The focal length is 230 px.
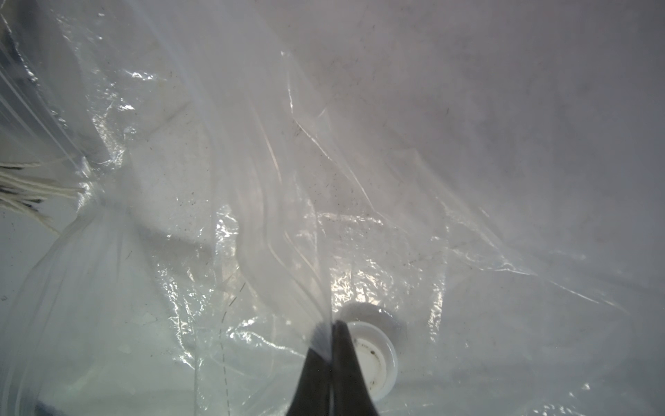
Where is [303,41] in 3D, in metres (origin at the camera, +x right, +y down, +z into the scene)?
(-0.017, -0.105, 0.159)

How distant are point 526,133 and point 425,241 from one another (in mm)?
88

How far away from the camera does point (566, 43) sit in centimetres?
13.5

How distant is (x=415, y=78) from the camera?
0.152 meters

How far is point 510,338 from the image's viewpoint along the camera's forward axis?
167mm

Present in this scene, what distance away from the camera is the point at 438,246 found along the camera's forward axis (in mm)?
165

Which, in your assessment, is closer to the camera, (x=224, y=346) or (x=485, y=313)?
(x=485, y=313)

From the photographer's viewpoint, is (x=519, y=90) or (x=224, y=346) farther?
(x=224, y=346)

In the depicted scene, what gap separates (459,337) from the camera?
17.3 cm

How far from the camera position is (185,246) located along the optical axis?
20.6 centimetres

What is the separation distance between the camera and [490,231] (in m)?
0.158

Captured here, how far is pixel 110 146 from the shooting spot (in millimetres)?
205

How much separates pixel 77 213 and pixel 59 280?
8.2cm

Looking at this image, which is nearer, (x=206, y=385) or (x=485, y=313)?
(x=485, y=313)

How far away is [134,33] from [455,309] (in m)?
0.315

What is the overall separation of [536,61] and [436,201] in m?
0.095

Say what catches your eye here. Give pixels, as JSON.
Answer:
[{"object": "clear bag film", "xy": [215, 180]}, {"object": "white valve cap", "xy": [374, 356]}]

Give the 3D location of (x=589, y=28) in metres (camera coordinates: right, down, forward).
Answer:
(0.149, -0.094, 0.132)
